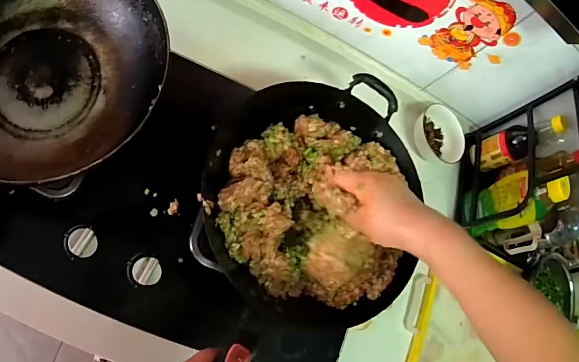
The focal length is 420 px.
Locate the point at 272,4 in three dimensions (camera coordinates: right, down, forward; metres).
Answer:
(-0.020, -0.298, 0.660)

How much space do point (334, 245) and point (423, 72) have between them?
1.454 ft

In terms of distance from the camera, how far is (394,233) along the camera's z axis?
38.5 cm

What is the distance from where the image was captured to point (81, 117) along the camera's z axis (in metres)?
0.47

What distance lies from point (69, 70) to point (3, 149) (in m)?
0.14

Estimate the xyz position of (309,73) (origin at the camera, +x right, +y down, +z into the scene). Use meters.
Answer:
(0.039, -0.187, 0.713)

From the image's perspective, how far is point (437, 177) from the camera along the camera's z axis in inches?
33.05

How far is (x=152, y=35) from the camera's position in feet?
1.57

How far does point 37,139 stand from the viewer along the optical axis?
1.459 feet

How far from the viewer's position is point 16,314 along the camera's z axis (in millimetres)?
430

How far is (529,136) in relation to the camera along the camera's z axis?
0.67 metres

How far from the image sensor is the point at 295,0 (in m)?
0.64

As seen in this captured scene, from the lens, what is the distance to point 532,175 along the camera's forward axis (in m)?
0.64

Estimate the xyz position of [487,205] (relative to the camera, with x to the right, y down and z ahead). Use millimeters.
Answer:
(389, 57, 742)

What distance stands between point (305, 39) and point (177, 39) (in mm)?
233
